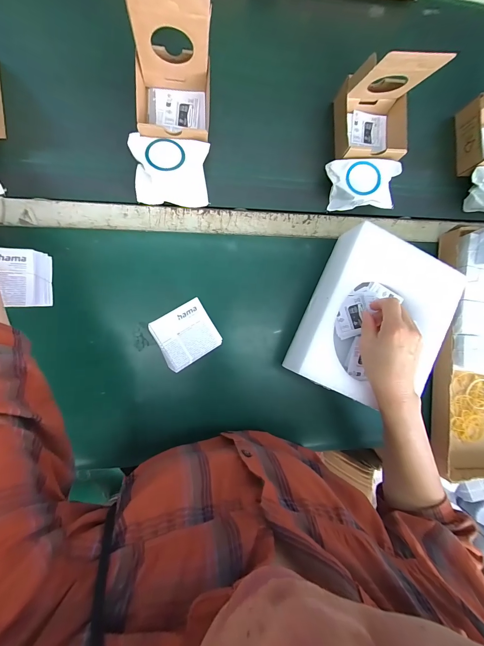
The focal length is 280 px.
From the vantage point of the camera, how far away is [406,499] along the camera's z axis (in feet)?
1.190

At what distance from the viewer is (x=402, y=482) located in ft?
1.194

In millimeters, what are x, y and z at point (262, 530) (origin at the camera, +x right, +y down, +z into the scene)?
(16, 162, 218)

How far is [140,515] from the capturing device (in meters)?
0.228

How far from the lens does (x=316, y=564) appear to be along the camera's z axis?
0.198 m

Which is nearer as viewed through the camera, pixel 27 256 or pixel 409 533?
pixel 409 533

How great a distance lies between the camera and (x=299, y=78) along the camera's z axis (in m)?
0.477

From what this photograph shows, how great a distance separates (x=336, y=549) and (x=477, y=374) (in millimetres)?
437

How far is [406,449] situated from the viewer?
353mm

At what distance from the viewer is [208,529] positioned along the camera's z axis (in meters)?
0.226

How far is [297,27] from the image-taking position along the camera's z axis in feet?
1.502

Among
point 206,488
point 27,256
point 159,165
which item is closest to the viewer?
point 206,488

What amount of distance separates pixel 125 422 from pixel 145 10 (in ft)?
1.742

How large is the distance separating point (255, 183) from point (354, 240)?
0.252 m

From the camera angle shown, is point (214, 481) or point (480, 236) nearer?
point (214, 481)

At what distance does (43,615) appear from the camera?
0.514ft

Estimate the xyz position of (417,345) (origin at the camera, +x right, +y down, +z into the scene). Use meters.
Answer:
(0.222, 0.028, 0.351)

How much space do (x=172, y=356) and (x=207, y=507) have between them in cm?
18.7

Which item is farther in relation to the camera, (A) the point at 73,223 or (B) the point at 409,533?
(A) the point at 73,223

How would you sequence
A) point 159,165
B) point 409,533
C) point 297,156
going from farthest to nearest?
point 297,156 → point 159,165 → point 409,533

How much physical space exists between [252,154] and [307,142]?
10.5cm

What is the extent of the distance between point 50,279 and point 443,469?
66.5cm

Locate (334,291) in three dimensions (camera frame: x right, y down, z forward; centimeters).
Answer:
(12.6, -4.3, 38.1)
